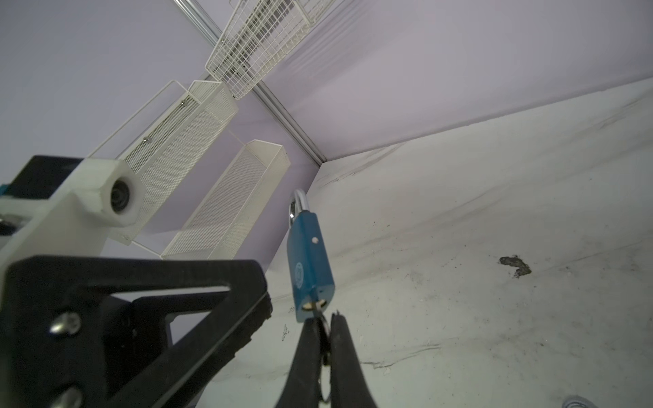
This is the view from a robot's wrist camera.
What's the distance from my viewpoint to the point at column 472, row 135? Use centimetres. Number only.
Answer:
43.8
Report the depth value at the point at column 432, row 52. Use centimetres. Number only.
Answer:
42.1
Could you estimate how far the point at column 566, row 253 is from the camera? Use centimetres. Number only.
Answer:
25.6
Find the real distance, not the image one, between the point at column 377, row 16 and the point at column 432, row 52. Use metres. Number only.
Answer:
0.118
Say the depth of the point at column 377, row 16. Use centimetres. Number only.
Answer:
41.6
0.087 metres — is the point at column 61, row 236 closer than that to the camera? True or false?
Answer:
false
